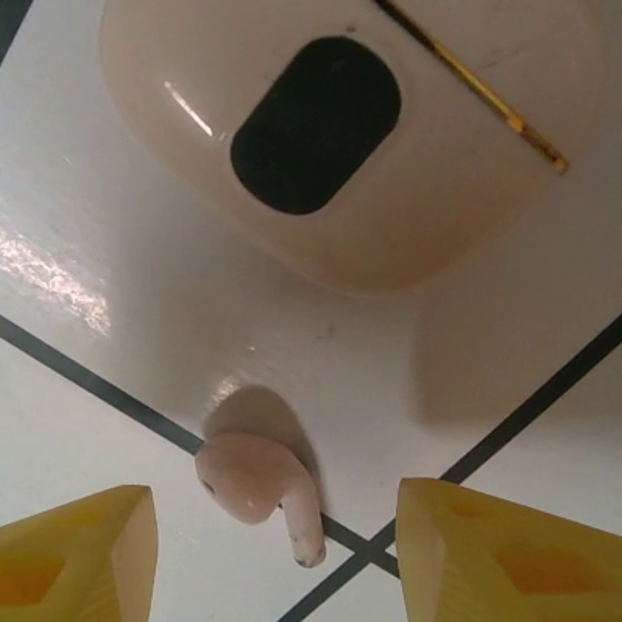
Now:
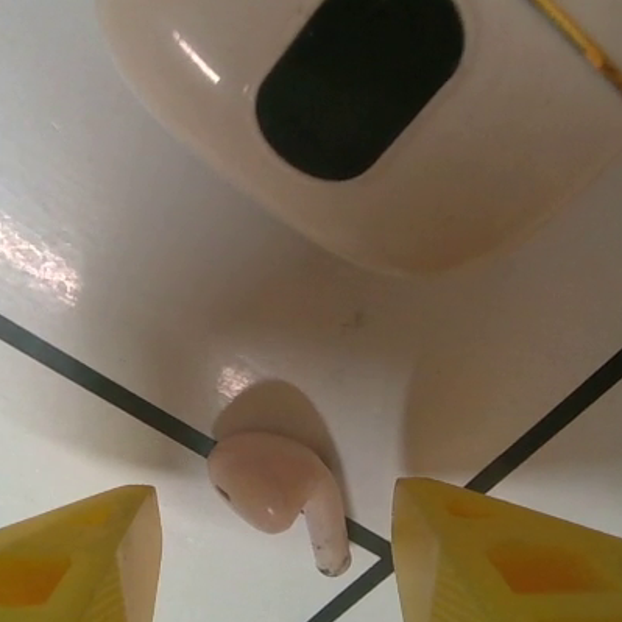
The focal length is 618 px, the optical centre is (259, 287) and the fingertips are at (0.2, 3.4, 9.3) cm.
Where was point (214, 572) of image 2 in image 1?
[201, 563]
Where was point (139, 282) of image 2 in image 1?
[136, 296]
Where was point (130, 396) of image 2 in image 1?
[127, 399]
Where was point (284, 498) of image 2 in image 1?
[263, 492]
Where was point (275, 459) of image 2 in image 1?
[256, 457]
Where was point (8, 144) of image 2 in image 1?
[24, 173]
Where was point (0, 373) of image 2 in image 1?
[11, 375]
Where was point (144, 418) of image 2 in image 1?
[140, 419]
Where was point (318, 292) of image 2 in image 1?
[295, 307]
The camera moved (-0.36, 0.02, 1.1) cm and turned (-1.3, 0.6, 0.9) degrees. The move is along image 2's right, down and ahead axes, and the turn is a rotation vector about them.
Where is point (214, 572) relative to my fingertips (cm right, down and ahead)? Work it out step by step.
Same point in image 1: (201, 563)
Lens distortion: small
Corrected for the turn = (201, 563) rotated by (1.3, -0.6, -0.9) degrees = (199, 548)
Shift in y = 548 - 572 = -24 px
Pixels from centre = 548 - 287 = 261 px
Depth = (focal length * move down - pixels from centre * move ahead) / shift = (618 * 0.02 - 261 * 1.1) / (-24) = (12.36 - 287.1) / (-24) = -274.74 / (-24) = 11.4 cm
Right of the camera = (x - centre x) * depth / focal length = (214 - 259) * 11.4 / 618 = -0.8 cm
Down from the camera = (y - centre y) * depth / focal length = (572 - 287) * 11.4 / 618 = 5.3 cm
From the fingertips = (right, down, depth) - fingertips = (-0.8, 5.3, 11.4) - (0.2, 3.4, 9.3) = (-1.0, 1.9, 2.1) cm
Between the fingers? no
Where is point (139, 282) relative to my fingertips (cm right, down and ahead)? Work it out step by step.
Same point in image 1: (136, 296)
Lens distortion: small, but the point shifts too little to triangulate reliably
Estimated depth: about 8.8 cm
Right of the camera = (x - centre x) * depth / focal length = (139 - 259) * 8.8 / 618 = -1.7 cm
Down from the camera = (y - centre y) * depth / focal length = (282 - 287) * 8.8 / 618 = -0.1 cm
From the fingertips = (right, down, depth) - fingertips = (-1.7, -0.1, 8.8) - (0.2, 3.4, 9.3) = (-1.9, -3.5, -0.5) cm
Between the fingers? no
